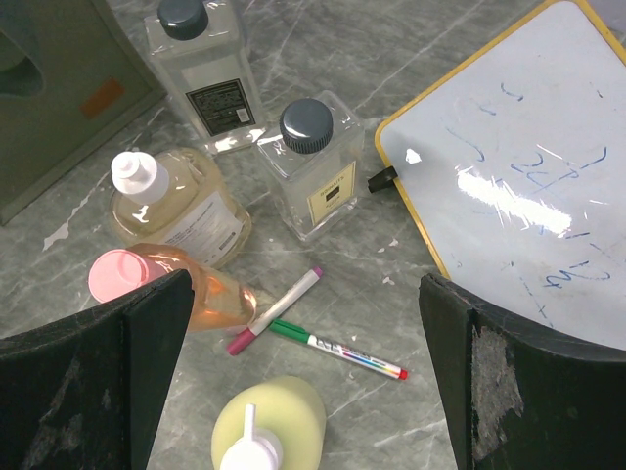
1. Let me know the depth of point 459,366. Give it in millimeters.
111mm.
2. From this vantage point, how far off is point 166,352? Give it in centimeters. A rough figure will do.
12cm.
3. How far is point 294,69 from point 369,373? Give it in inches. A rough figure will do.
14in.
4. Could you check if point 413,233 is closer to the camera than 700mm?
Yes.
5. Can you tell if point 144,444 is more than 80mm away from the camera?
Yes.
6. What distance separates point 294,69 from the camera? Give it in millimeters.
479mm.
